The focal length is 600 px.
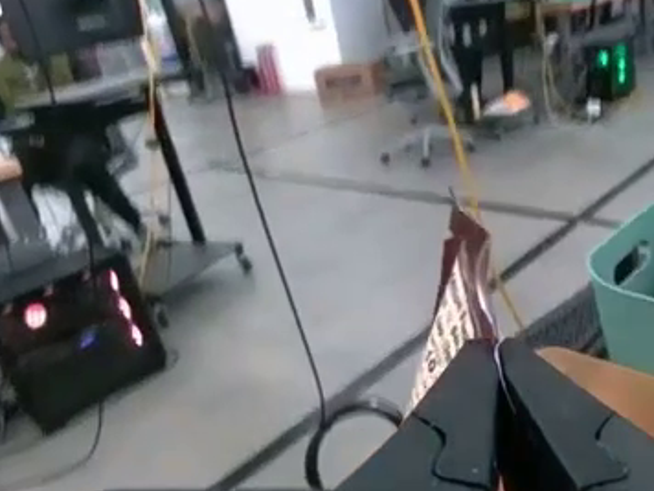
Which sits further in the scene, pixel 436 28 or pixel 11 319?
pixel 436 28

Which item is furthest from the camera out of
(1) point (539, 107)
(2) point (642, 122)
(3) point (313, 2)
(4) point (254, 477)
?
(3) point (313, 2)

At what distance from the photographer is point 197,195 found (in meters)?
4.28

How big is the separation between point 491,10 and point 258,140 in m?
2.44

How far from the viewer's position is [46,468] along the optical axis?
1.91 meters

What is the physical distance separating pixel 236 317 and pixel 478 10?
2.78 metres

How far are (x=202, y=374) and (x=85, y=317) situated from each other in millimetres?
427

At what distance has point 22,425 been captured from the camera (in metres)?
2.17

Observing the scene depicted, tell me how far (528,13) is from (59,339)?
3.71 meters

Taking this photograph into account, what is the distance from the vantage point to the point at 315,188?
3914mm

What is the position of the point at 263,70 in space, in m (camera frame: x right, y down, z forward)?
(-0.646, -1.866, 6.598)

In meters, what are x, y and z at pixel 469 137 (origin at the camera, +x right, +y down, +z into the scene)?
(1.032, -0.785, 4.214)

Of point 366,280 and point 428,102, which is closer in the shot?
point 366,280

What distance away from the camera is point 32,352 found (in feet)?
6.76

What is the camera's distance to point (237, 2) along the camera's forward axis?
6327mm

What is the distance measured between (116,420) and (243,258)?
3.615 ft

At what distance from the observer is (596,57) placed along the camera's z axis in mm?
4220

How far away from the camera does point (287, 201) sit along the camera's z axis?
3799 millimetres

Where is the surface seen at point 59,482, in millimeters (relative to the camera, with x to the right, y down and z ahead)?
(-752, 680, 1838)

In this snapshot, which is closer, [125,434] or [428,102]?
[125,434]

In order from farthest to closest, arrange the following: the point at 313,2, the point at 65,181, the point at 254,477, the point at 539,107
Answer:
the point at 313,2 → the point at 539,107 → the point at 65,181 → the point at 254,477

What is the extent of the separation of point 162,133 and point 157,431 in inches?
51.63

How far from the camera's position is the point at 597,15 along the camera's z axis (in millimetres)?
4550
